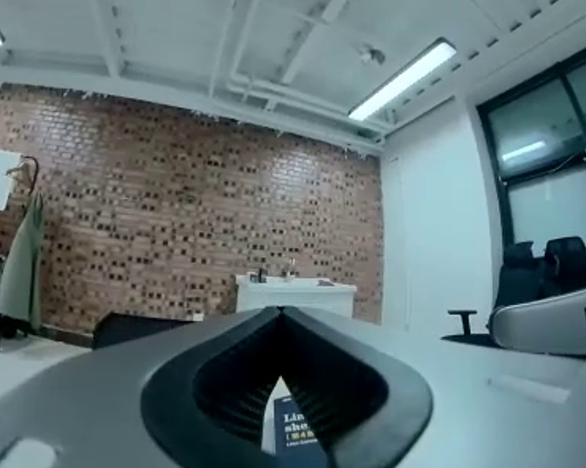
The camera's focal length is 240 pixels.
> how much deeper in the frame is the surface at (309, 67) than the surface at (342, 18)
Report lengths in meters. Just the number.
0.55
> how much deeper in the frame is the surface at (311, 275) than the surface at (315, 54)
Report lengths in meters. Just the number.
0.69
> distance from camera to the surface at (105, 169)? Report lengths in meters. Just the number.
1.69
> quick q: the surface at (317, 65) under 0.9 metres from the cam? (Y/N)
N
